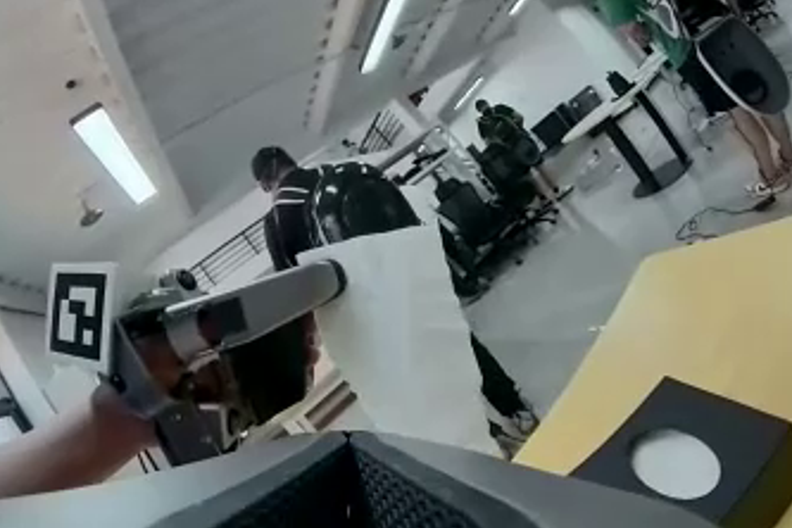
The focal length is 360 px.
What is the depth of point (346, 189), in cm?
111.0
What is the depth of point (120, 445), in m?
0.219
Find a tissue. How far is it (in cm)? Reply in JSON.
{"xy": [407, 327], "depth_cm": 20.7}
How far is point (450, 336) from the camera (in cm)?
20.6
